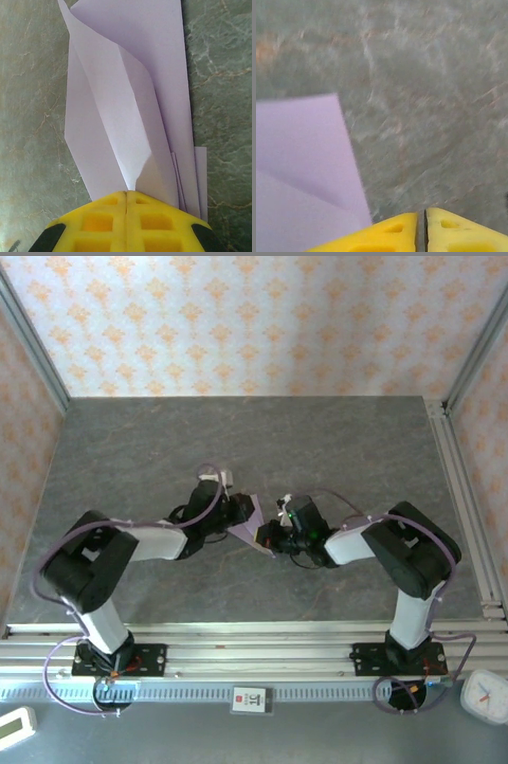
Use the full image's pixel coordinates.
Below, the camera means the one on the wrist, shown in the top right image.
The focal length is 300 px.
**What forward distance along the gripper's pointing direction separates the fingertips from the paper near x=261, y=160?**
Still 0.038 meters.

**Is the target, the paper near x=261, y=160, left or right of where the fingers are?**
That's left.

